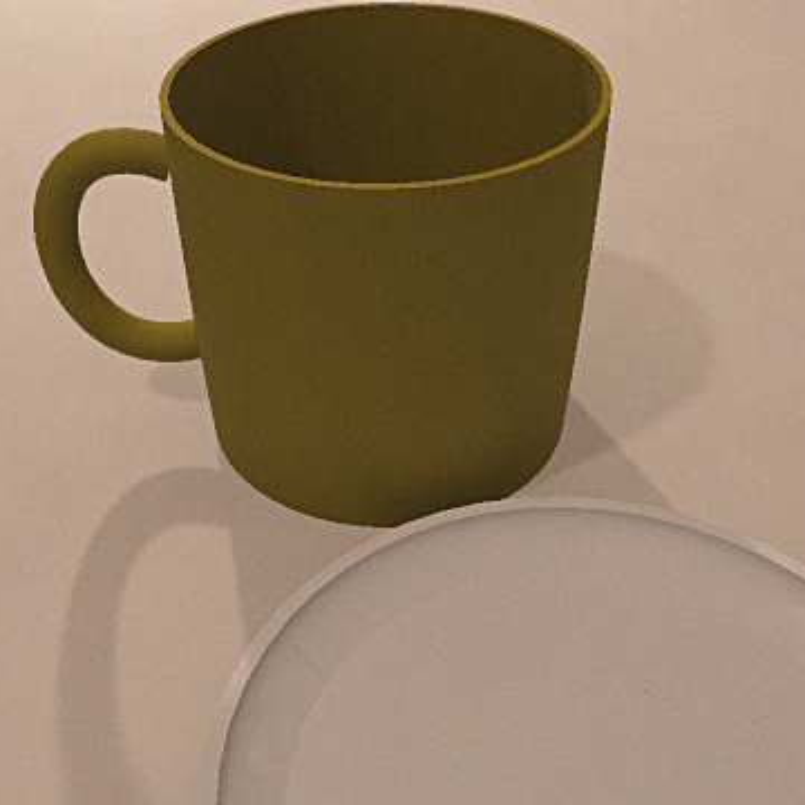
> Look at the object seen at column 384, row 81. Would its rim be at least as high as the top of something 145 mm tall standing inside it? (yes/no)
No
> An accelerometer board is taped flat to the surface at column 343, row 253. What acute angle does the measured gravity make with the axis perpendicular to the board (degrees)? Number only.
90
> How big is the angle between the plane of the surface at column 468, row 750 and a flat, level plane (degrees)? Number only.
0
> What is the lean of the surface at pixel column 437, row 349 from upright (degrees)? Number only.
1
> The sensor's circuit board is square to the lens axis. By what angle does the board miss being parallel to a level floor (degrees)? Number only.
51
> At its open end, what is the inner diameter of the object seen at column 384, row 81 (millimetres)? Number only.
91
